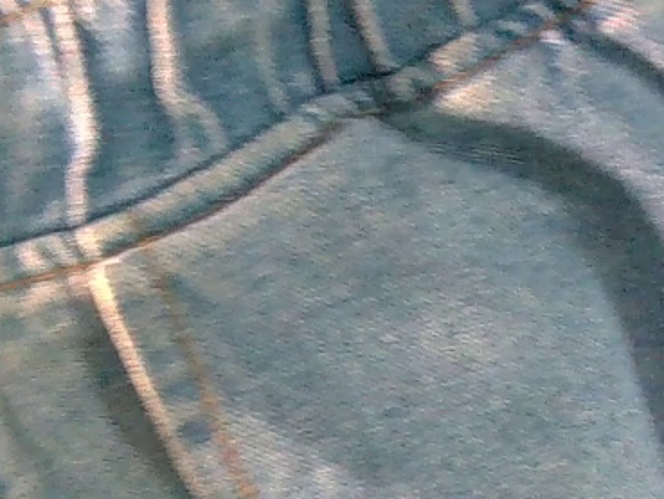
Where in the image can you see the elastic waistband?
(29,47)

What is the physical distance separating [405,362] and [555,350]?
0.034 metres

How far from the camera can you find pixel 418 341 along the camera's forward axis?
14.7 centimetres

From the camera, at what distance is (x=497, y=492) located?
5.65 inches

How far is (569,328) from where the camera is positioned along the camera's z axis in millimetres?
153

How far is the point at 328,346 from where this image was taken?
0.479ft

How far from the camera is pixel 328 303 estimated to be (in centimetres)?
14.7

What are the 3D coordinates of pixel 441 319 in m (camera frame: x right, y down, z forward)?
(0.023, 0.015, 0.148)

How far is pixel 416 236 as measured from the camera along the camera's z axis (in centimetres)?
14.9

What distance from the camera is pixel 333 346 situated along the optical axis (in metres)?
0.146

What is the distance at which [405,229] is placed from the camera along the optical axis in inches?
5.87

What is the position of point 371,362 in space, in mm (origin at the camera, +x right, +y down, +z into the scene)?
(8, 24, 146)

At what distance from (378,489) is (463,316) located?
0.131ft

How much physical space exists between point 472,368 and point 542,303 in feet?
0.070
